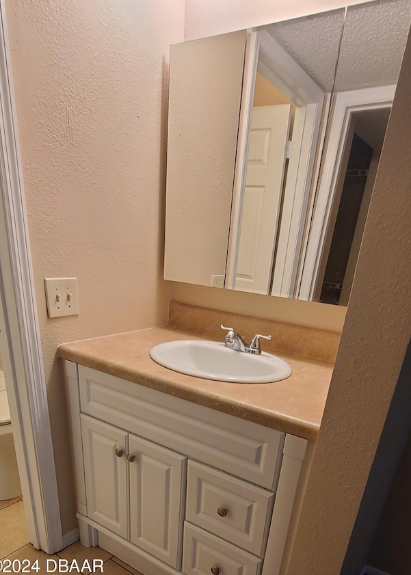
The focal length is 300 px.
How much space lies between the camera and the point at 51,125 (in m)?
0.90

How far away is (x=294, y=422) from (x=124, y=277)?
82cm

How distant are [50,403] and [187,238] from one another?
0.81 m

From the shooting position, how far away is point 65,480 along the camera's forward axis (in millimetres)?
1149

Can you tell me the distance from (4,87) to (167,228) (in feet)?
2.27

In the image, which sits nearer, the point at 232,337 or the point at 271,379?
the point at 271,379

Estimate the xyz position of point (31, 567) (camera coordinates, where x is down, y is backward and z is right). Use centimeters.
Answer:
(103, -111, -64)

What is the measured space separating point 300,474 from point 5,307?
92 cm

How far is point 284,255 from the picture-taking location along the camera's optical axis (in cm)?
112

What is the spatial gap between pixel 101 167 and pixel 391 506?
1.55 metres

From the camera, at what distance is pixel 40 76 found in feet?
2.82

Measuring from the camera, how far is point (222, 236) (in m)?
1.25

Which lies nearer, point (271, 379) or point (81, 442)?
point (271, 379)

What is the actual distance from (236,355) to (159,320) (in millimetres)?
448

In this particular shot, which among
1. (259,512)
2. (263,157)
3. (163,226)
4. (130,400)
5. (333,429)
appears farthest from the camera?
(163,226)

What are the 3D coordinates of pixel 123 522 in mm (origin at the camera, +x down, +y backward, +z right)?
(830, -1068, -289)

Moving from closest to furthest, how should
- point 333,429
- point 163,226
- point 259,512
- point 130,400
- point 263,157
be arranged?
point 333,429
point 259,512
point 130,400
point 263,157
point 163,226

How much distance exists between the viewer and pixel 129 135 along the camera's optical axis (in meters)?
1.11

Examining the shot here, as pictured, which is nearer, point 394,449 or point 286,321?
point 394,449

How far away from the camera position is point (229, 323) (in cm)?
129

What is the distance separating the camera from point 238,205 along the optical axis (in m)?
1.19

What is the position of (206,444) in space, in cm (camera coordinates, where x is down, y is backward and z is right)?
(43, -83, 0)

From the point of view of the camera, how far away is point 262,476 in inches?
29.9
